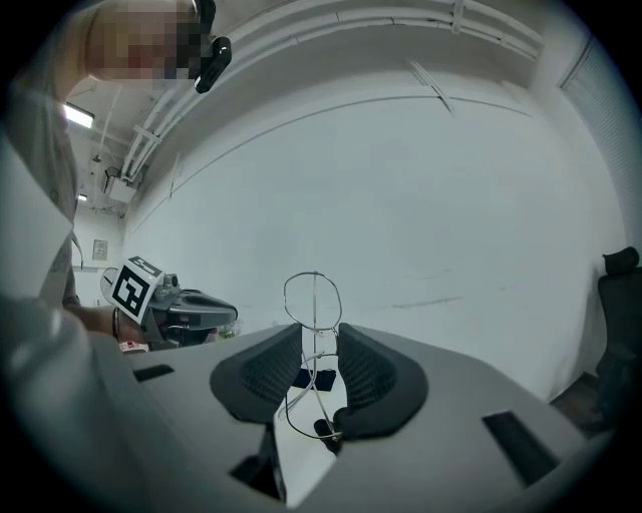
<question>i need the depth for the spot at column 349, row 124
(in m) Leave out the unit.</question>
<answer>0.619</answer>
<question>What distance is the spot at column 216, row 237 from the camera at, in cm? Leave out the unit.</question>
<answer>81.5</answer>
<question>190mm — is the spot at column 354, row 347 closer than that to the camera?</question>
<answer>Yes.</answer>
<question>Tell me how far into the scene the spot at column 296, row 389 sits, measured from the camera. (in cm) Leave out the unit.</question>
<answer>46.4</answer>
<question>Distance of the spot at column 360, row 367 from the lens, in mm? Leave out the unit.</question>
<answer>81</answer>
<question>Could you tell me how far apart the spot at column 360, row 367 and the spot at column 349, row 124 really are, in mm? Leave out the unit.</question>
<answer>908</answer>
